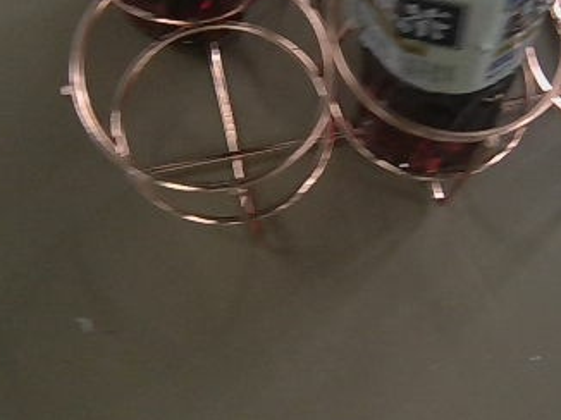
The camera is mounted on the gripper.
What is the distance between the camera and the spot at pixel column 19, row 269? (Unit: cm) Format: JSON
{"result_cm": 39.3}

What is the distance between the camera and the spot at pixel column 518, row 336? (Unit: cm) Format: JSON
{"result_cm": 35.2}

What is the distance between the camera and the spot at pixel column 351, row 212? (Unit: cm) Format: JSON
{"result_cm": 37.4}

